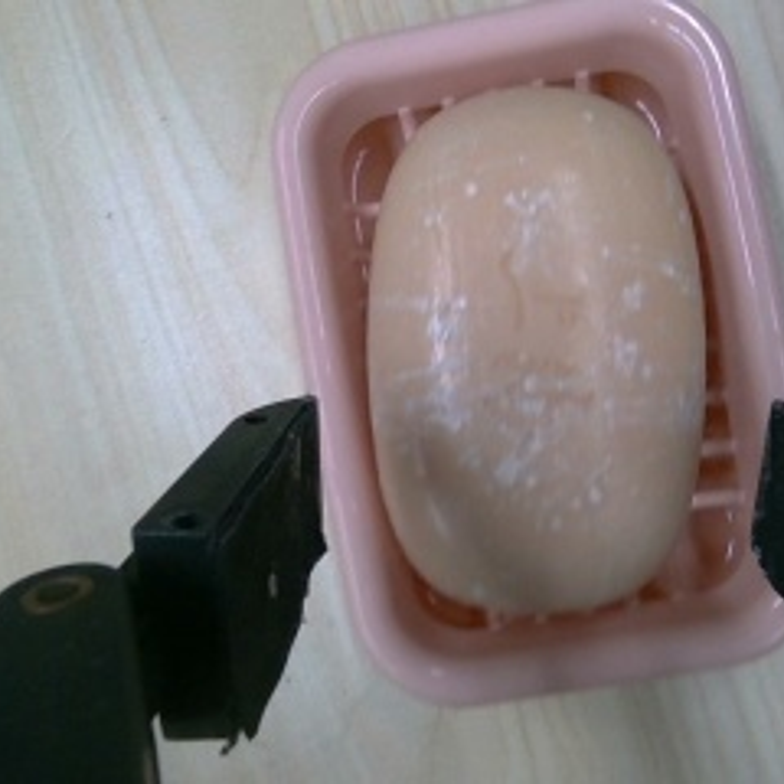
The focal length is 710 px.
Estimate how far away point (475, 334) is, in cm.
11.3
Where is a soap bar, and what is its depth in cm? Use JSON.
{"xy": [540, 325], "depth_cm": 11.2}
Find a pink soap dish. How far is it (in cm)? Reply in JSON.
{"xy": [635, 50], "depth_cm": 12.5}
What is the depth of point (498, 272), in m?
0.113
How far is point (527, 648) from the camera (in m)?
0.123
